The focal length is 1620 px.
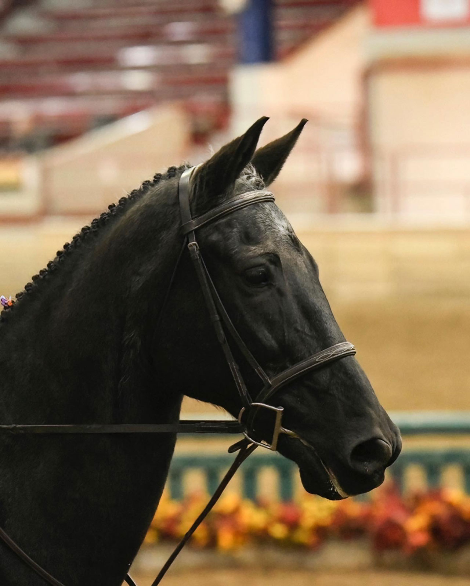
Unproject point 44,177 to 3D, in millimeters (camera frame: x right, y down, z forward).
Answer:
(-2891, -1754, 24625)

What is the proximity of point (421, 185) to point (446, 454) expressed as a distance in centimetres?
1446

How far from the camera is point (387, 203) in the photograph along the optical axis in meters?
23.7

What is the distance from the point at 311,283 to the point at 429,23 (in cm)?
2288

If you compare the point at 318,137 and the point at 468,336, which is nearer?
the point at 468,336

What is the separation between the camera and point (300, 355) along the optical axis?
362 cm

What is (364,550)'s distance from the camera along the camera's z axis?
10.3 meters

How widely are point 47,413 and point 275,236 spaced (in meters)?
0.69

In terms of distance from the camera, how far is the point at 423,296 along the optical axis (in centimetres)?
2067

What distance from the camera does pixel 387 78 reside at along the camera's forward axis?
86.5ft

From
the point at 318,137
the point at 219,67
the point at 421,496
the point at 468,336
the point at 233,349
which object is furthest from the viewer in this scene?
the point at 219,67

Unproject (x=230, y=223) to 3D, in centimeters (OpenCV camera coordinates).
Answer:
(-1, -16, 374)

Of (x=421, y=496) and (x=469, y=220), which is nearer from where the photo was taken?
(x=421, y=496)

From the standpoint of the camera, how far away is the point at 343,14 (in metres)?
41.7

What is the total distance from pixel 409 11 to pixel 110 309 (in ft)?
74.7

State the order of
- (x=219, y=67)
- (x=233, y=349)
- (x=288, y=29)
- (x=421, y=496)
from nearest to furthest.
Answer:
1. (x=233, y=349)
2. (x=421, y=496)
3. (x=288, y=29)
4. (x=219, y=67)

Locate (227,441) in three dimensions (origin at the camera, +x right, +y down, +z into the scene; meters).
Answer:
(-0.07, 1.45, 15.87)

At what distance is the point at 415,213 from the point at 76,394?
20739mm

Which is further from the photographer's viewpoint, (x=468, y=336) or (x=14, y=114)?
(x=14, y=114)

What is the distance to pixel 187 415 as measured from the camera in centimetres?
1312

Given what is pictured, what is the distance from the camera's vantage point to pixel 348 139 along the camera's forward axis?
93.3 ft

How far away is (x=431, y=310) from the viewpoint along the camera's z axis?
20.2m

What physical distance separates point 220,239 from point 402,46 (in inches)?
892
